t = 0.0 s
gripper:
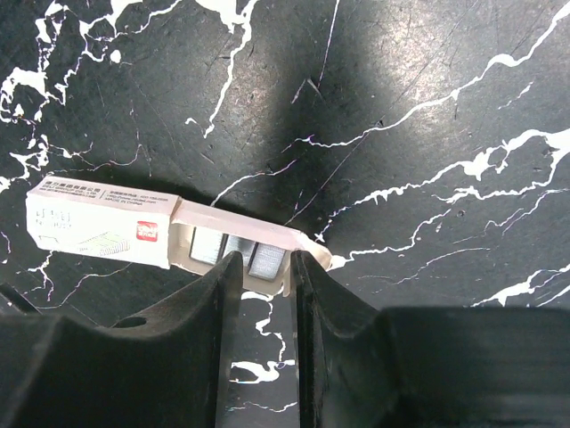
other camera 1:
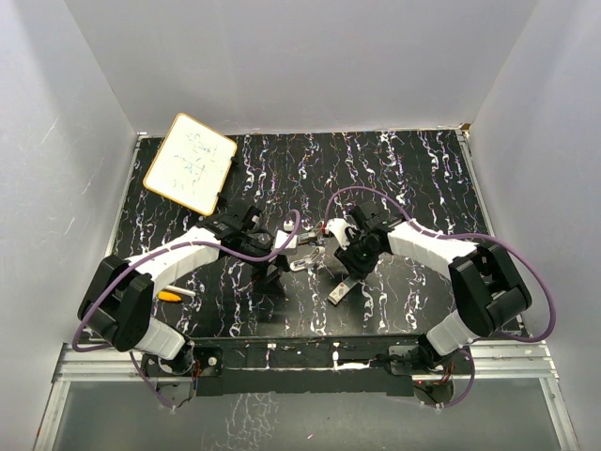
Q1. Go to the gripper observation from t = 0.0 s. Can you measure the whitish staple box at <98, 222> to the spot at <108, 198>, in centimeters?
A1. 1.0 centimeters.

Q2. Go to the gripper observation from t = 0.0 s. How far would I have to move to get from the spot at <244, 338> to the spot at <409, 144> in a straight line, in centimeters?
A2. 13.3 centimeters.

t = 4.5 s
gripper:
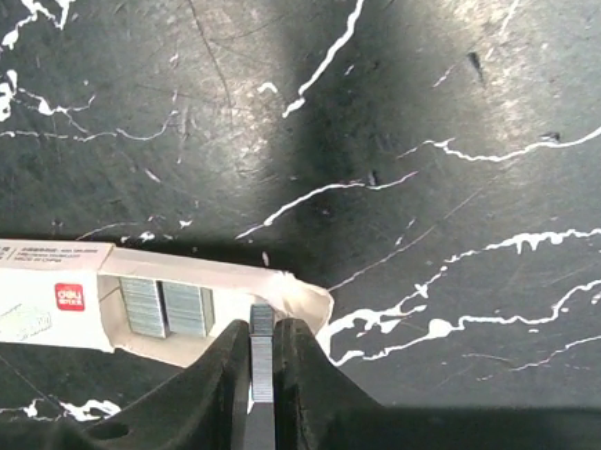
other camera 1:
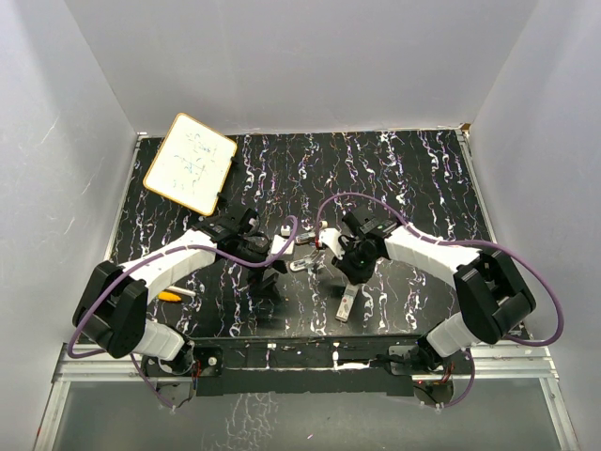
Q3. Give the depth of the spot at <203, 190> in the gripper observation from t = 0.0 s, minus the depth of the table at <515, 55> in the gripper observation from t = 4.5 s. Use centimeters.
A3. 2.1 centimeters.

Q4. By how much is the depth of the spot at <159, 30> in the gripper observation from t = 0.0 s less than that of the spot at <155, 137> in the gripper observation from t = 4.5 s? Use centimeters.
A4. 2.5 centimeters.

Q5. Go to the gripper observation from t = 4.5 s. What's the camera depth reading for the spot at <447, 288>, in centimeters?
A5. 16.0 centimeters.

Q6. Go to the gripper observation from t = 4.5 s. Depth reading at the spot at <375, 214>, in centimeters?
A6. 15.2 centimeters.

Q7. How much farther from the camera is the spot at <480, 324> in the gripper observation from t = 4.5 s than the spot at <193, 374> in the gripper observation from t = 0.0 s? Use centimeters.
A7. 9.6 centimeters.

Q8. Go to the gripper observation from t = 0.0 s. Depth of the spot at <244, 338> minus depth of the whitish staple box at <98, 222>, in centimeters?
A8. 6.0 centimeters.

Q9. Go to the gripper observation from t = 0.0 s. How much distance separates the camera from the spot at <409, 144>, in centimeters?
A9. 13.1 centimeters.

